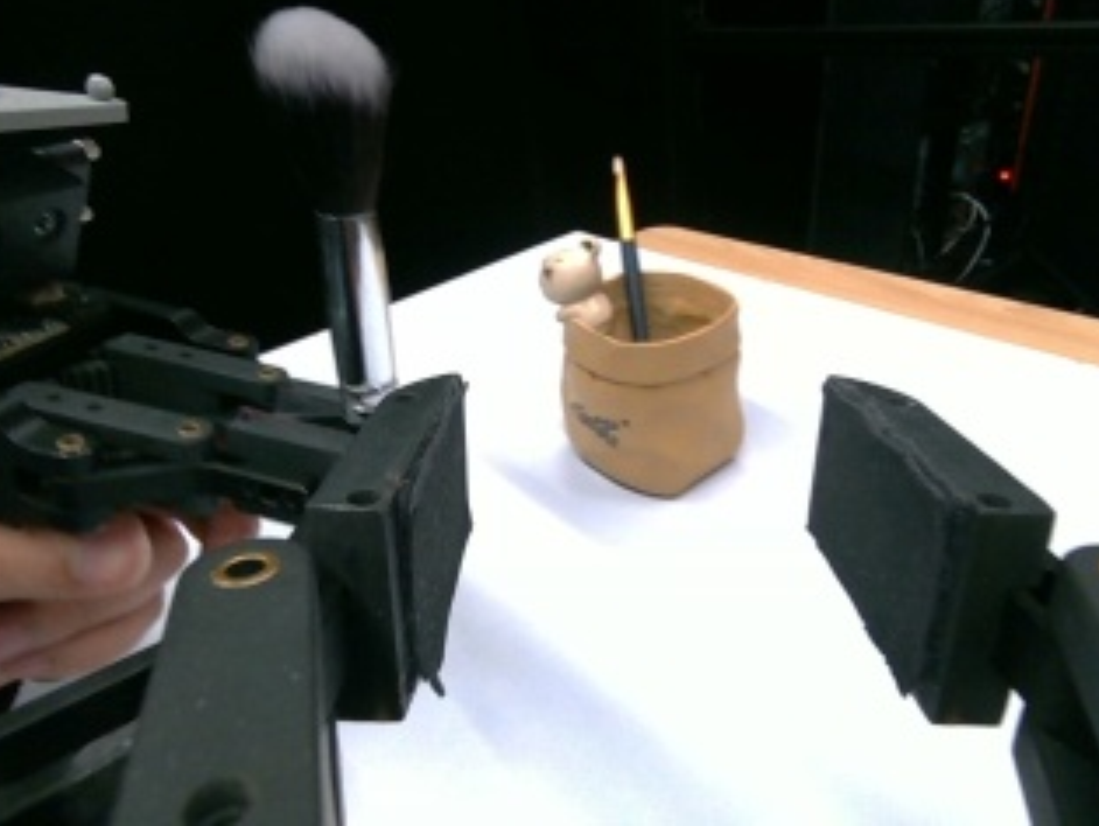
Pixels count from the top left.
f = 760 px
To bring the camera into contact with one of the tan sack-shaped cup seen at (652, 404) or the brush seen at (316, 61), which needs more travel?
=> The tan sack-shaped cup
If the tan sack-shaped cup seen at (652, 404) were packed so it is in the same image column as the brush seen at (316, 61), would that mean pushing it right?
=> No
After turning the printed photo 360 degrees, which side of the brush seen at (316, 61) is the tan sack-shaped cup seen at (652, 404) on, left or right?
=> Right
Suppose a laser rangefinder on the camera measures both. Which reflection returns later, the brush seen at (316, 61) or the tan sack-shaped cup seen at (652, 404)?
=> The tan sack-shaped cup
